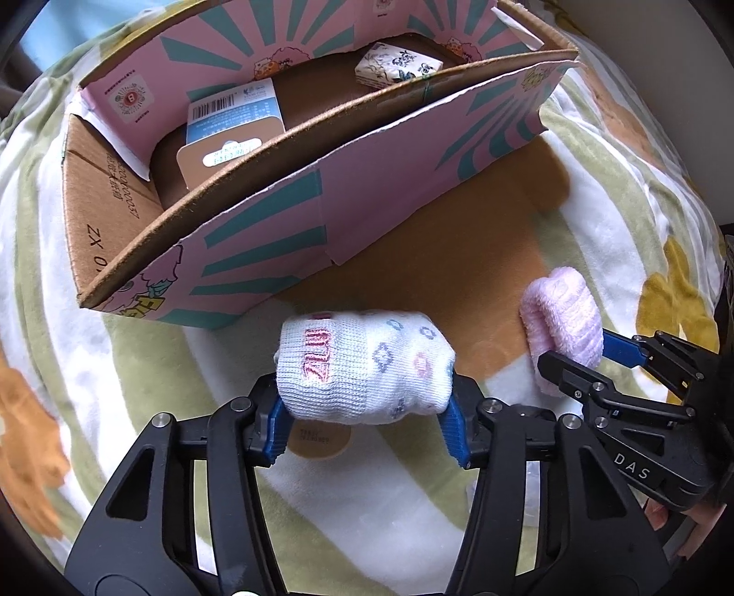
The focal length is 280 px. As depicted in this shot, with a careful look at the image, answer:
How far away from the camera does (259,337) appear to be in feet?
0.483

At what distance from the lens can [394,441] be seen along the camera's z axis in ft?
0.470

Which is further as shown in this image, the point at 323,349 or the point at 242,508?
the point at 323,349

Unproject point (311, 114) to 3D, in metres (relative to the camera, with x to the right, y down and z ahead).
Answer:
(-0.042, -0.126, 0.184)

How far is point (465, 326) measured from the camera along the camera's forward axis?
0.162 meters

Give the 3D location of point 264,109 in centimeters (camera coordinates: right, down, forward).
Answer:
(-6.7, -11.2, 15.1)

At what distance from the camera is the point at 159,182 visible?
0.507 ft

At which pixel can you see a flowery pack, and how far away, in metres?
(397,64), 0.179 metres

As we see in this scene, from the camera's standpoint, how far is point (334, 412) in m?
0.083

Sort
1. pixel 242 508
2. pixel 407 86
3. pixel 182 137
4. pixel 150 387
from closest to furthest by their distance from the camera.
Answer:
pixel 242 508
pixel 407 86
pixel 150 387
pixel 182 137

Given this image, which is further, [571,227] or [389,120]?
[571,227]

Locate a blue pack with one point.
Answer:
(229, 124)

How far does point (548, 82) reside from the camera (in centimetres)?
12.2

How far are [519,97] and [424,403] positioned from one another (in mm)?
160

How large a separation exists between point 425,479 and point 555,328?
0.122 m

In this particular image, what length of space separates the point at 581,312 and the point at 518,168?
0.121 m

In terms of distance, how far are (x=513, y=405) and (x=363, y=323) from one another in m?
0.142

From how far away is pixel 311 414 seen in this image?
8.3 centimetres

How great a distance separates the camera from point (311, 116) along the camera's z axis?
0.184 m
